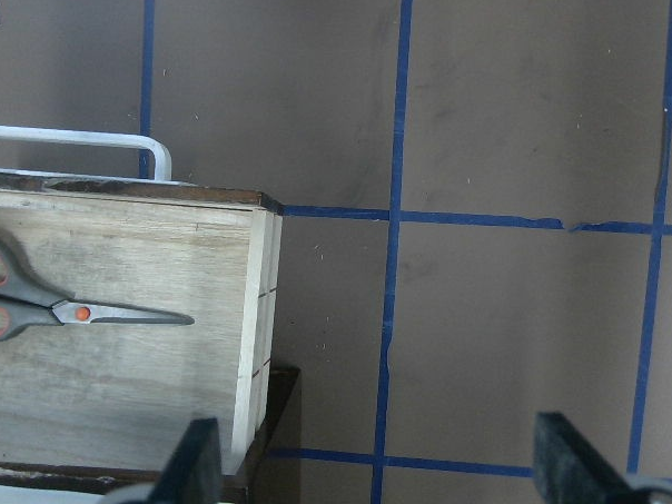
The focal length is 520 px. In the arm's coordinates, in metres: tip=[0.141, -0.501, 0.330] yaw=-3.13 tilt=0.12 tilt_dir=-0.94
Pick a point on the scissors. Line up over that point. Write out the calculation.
Scissors: at (15, 303)
Going straight down, the gripper lands at: (375, 296)
Offset right in the picture: about -0.267 m
Offset up in the picture: about 0.013 m
Picture right, in the arm's axes = (cos(yaw), sin(yaw)) = (cos(-3.13), sin(-3.13)) = (-1.000, -0.012)
Picture up, in the arm's axes = (-sin(yaw), cos(yaw)) = (0.012, -1.000)
Move = offset right * picture right + offset up * picture up = -0.267 * (-1.000, -0.012) + 0.013 * (0.012, -1.000) = (0.267, -0.010) m
New position = tip + move = (0.141, -0.501) + (0.267, -0.010) = (0.408, -0.511) m
Length of the move = sqrt(0.267^2 + (-0.010)^2) = 0.267 m
Already lined up (within 0.02 m)? 0.267 >= 0.02, so no
